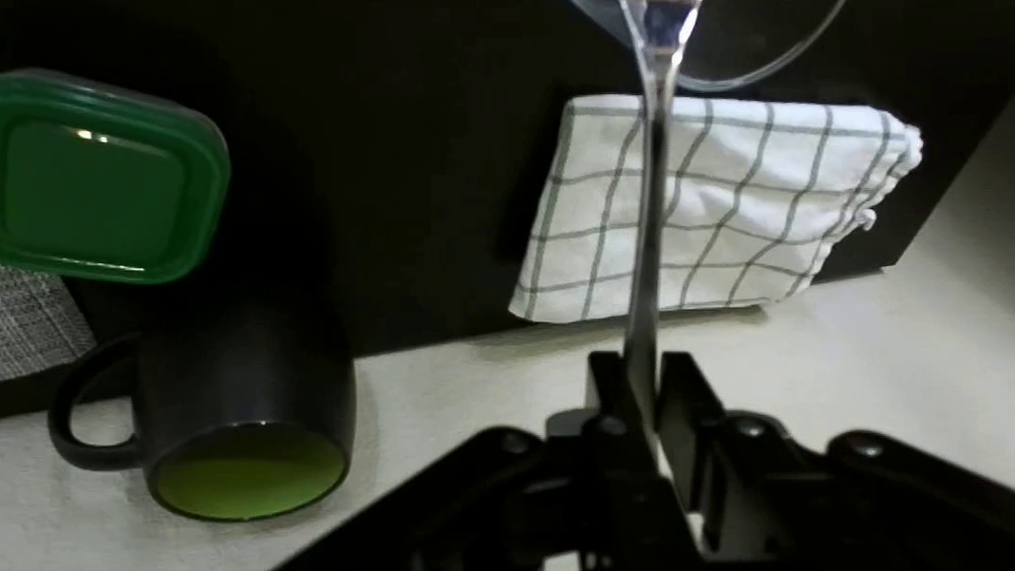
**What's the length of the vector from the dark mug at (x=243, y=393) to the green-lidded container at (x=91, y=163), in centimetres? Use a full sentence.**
The green-lidded container at (x=91, y=163) lies at a distance from the dark mug at (x=243, y=393) of about 11 centimetres.

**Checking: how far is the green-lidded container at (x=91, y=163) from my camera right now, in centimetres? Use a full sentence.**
Along the camera's viewing axis, the green-lidded container at (x=91, y=163) is 26 centimetres out.

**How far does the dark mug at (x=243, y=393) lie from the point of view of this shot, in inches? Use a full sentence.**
In this image, the depth of the dark mug at (x=243, y=393) is roughly 12 inches.

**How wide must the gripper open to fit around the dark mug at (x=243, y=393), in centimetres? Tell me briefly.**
The width of the dark mug at (x=243, y=393) is 14 centimetres.

